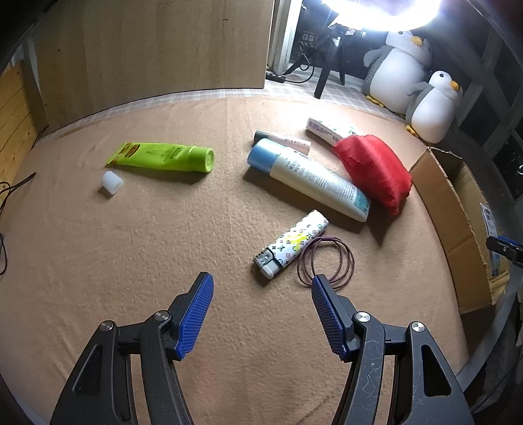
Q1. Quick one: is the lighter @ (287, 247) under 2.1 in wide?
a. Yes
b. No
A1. a.

